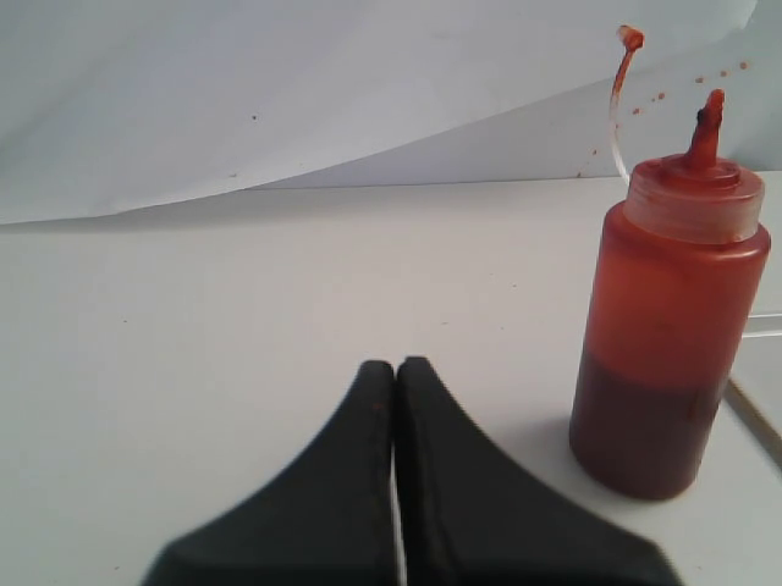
Query: From this vantage point, how far off is the bottle @ column 686, row 247?
Result: 232 millimetres
Query: What's the span of the bottle @ column 686, row 247 along its longest direction?
Result: 172 millimetres
